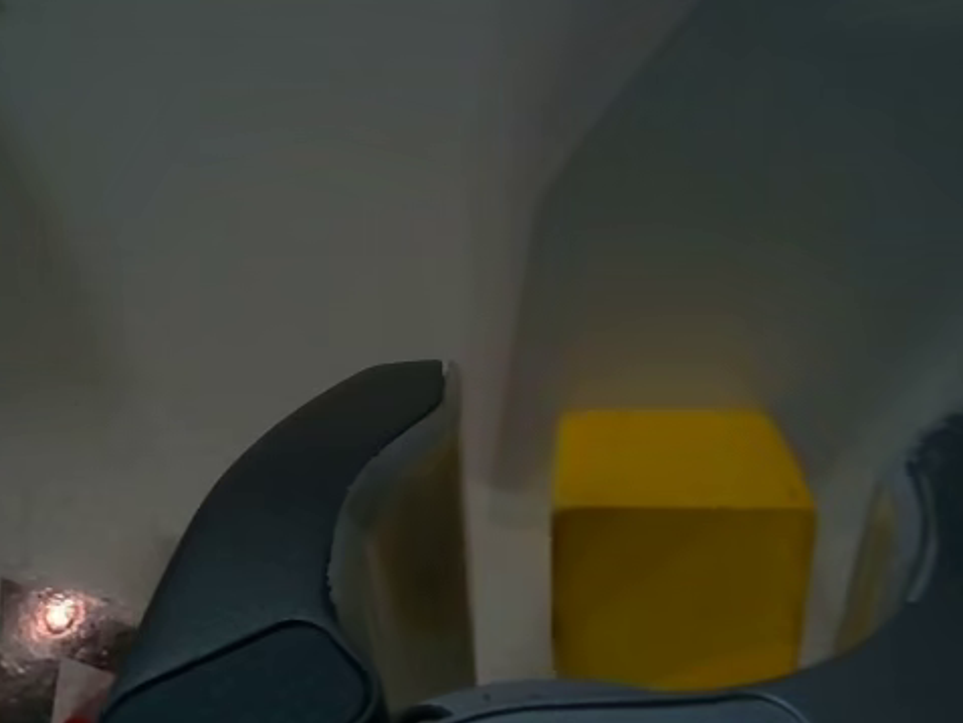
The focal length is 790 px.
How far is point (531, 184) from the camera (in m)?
0.140
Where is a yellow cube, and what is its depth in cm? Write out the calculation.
Location: (681, 546)
Edges: (552, 549), (812, 549)
Apparent size = 812 − 552 = 260 px
Real size ≈ 4.0 cm
Depth = focal length × real size ÷ apparent size = 790 × 4.0 ÷ 260 = 12.2 cm
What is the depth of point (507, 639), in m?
0.185
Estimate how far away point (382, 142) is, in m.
0.141
